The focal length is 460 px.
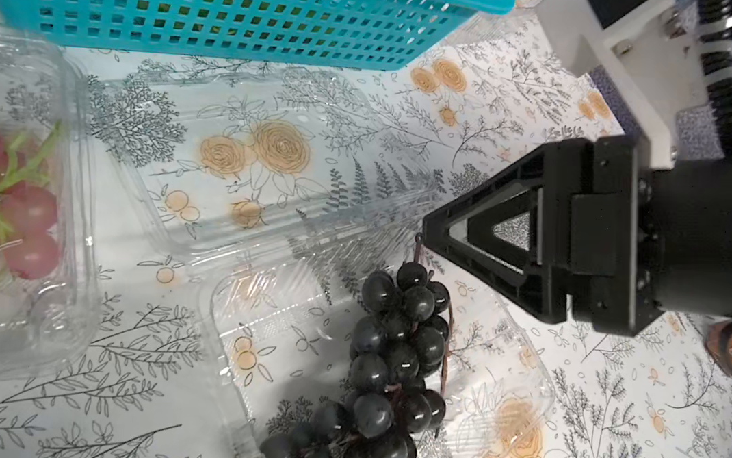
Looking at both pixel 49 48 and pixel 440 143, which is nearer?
pixel 49 48

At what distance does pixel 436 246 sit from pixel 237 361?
116 millimetres

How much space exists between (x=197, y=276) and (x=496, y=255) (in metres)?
0.155

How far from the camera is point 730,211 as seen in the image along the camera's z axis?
0.489 feet

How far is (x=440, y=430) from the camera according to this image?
279 millimetres

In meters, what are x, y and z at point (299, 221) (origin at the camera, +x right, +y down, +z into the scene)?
(-0.041, -0.004, 0.295)

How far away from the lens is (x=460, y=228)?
214mm

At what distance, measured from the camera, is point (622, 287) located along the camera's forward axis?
159 millimetres

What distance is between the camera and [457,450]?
278 mm

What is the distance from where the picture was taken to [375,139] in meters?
0.361

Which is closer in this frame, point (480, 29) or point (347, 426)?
point (347, 426)

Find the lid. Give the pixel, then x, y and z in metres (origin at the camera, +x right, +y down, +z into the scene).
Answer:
(269, 172), at (-0.062, -0.034, 0.300)

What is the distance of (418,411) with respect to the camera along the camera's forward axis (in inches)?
9.01

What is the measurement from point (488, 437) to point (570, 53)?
0.219 metres

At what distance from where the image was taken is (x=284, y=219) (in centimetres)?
29.0

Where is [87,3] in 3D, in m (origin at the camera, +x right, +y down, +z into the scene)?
(-0.142, -0.107, 0.237)

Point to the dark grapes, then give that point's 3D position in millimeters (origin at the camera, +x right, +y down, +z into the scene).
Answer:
[382,377], at (9, 70, 235)

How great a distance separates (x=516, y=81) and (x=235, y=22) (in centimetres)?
33.7
